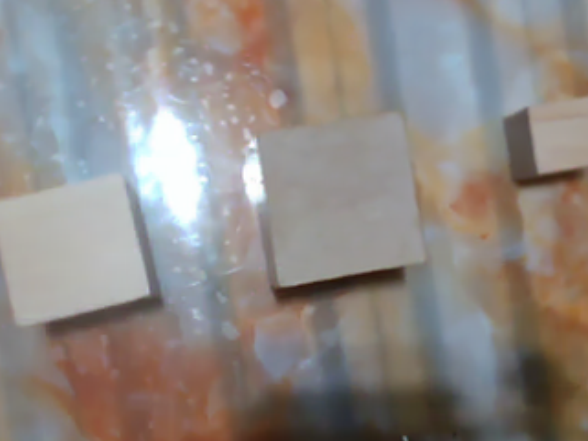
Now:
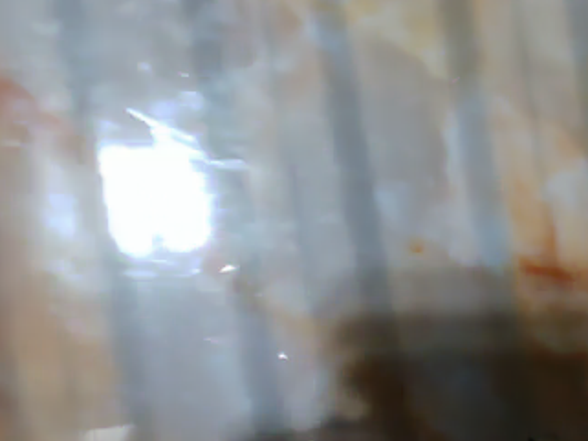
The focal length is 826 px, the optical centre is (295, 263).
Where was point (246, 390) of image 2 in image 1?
[474, 83]
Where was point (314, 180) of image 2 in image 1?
out of view
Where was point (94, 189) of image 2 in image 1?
out of view
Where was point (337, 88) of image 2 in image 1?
out of view
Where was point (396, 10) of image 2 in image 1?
out of view
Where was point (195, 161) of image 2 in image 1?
out of view
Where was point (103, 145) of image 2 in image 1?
out of view
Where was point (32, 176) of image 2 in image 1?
out of view
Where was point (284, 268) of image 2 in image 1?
out of view
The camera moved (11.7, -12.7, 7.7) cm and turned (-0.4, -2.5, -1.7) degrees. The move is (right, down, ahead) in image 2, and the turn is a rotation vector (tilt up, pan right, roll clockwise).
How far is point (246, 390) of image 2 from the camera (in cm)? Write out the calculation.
In image 1: (474, 83)
Lens distortion: small
With the camera's turn undone = (474, 83) rotated by (0.4, 2.5, 1.7) degrees = (518, 81)
Disparity in y = 81 - 390 = -309 px
Pixels from centre = 81 - 263 = -182 px
Depth = (focal length * move down - pixels from centre * move ahead) / disparity = (826 * (-12.7) - (-182) * 7.7) / (-309) = (-10490.2 - (-1401.4)) / (-309) = -9088.8 / (-309) = 29.4 cm
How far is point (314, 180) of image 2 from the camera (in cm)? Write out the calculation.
In image 1: out of view, so can't triangulate
Estimated depth ≈ 29.5 cm
